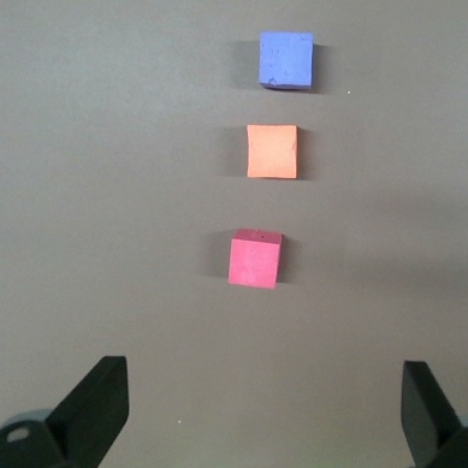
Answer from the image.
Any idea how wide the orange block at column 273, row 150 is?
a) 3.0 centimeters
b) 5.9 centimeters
b

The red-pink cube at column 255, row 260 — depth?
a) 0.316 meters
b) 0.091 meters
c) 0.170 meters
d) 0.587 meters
d

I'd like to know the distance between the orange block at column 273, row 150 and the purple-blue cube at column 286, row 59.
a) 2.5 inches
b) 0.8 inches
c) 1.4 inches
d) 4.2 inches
d

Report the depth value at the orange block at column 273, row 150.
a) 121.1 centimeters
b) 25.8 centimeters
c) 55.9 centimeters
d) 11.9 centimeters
c

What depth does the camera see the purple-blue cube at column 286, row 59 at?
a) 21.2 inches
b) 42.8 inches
a

